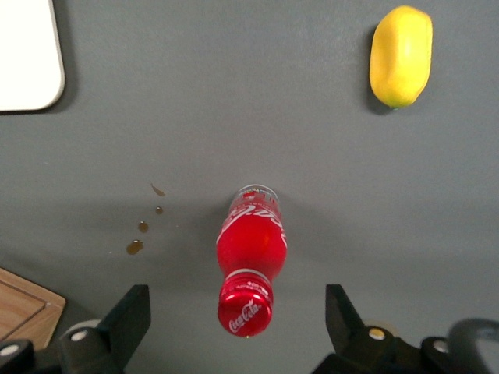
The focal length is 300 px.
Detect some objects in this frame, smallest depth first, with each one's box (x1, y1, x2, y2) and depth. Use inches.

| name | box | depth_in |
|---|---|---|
| red coca-cola bottle | [217, 185, 287, 337] | 7.3 |
| yellow mango | [370, 5, 433, 108] | 9.7 |
| white tray | [0, 0, 65, 111] | 11.7 |
| wooden board | [0, 268, 65, 350] | 12.5 |

